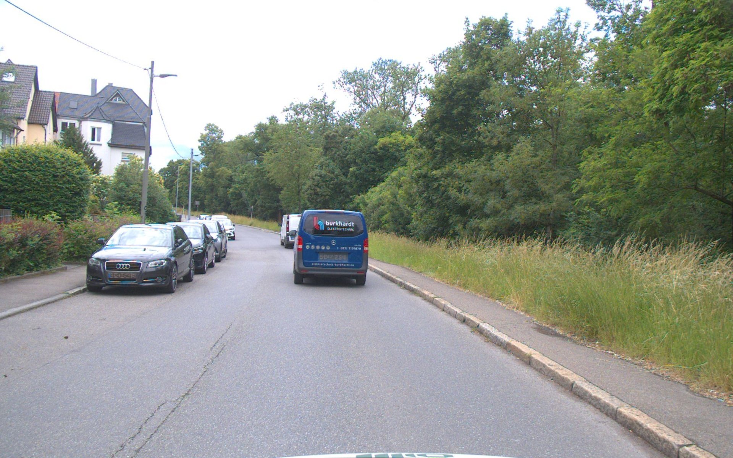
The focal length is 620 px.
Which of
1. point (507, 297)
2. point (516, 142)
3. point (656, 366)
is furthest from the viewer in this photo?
point (516, 142)

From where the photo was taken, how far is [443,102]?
93.4 feet

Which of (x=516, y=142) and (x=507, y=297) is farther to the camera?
(x=516, y=142)

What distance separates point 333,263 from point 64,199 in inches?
372

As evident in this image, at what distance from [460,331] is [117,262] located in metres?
7.35

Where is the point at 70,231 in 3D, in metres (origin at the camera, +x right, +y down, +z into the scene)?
(-8.68, 0.17, 17.73)

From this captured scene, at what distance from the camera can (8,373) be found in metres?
6.41

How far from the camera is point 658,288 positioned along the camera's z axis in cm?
865

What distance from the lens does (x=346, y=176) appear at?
63.0 m

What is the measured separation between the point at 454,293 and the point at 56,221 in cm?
1017

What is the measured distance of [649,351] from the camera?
23.5ft

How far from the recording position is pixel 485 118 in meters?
26.5

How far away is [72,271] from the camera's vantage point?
54.0ft

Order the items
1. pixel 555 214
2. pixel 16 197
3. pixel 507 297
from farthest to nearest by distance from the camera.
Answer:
pixel 555 214 > pixel 16 197 > pixel 507 297

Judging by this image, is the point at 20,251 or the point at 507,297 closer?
the point at 507,297

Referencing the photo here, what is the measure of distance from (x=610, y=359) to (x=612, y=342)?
0.76 m

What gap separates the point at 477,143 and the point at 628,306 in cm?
1975

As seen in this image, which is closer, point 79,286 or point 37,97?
point 79,286

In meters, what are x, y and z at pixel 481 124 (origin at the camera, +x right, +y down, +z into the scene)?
(4.64, -4.10, 26.27)

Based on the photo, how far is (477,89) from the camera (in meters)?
26.3

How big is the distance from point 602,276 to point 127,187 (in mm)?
40953

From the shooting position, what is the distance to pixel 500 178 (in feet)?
76.5

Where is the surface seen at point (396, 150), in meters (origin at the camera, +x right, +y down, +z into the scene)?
(2.22, -6.66, 58.00)
